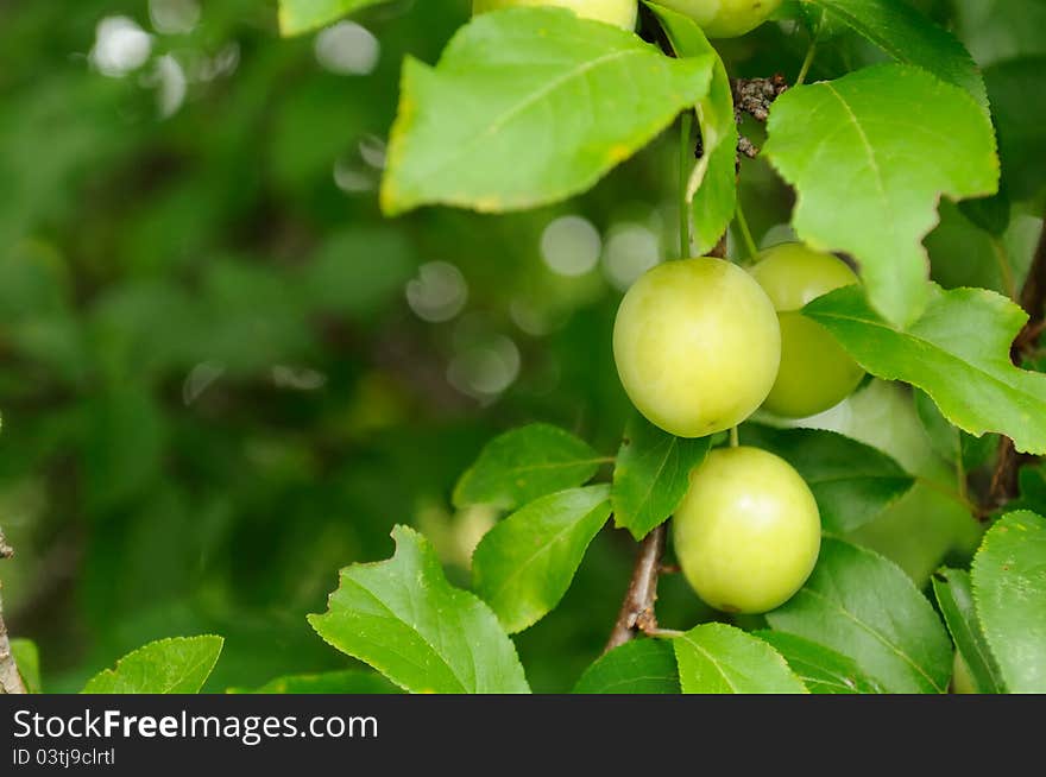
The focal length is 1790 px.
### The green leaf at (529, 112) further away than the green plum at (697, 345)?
Nope

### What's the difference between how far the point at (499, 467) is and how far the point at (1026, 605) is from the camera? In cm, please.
About 7.7cm

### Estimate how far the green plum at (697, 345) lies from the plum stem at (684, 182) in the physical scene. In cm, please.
About 3.4cm

